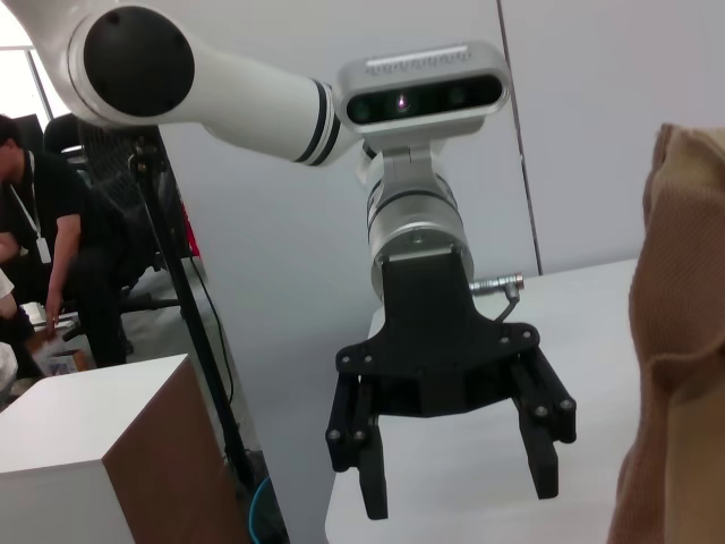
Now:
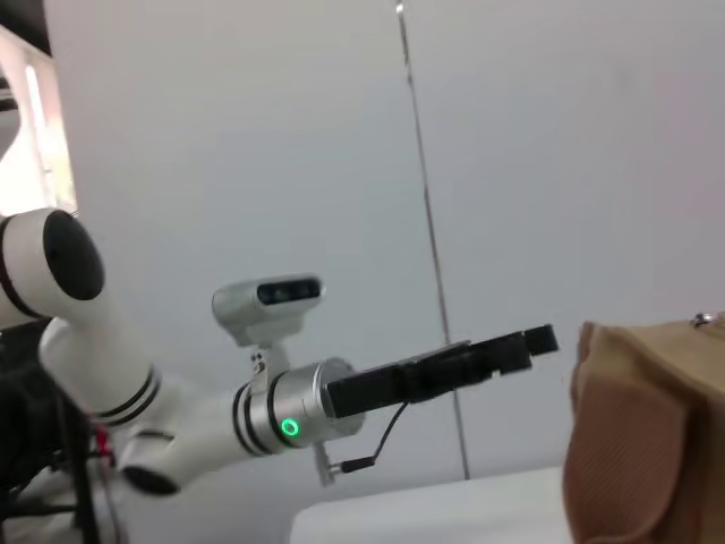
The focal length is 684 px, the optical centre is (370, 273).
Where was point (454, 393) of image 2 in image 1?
[527, 192]
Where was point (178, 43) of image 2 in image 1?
out of view
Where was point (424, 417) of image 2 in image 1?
[496, 217]
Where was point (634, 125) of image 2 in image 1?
out of view
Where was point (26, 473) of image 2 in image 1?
[133, 273]
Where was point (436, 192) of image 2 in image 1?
out of view
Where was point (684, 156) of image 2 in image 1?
out of view
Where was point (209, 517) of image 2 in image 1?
[294, 315]
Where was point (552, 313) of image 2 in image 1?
[636, 100]
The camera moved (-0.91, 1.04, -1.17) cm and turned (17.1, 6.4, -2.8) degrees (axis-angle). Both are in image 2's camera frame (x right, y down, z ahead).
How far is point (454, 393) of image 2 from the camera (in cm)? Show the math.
Same point in image 1: (527, 192)
Lens distortion: small
With the camera's turn undone = (527, 192) rotated by (-17.1, -6.4, 2.8) degrees = (448, 404)
Disparity in y = 404 - 393 = 11 px
Pixels from centre = 404 - 273 = 131 px
Depth = (focal length * move down - pixels from centre * move ahead) / disparity = (684 * 1.04 - 131 * (-1.17)) / 11 = (711.36 - (-153.27)) / 11 = 864.63 / 11 = 78.6 cm
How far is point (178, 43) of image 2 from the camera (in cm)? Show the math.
Same point in image 1: out of view, so can't triangulate
Depth ~ 75.6 cm
